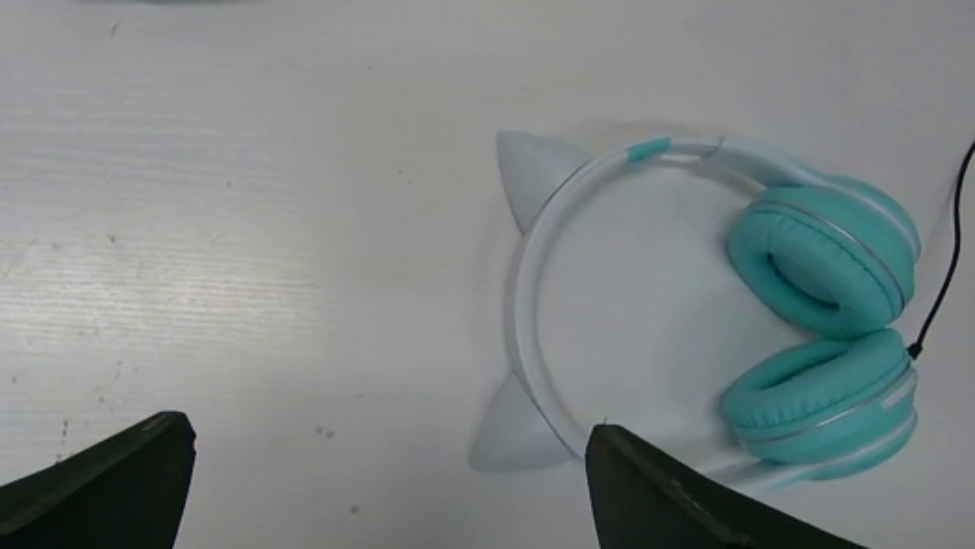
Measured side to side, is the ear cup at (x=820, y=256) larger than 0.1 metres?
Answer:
No
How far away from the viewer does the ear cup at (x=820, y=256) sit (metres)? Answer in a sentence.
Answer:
The ear cup at (x=820, y=256) sits 0.329 metres from the camera.
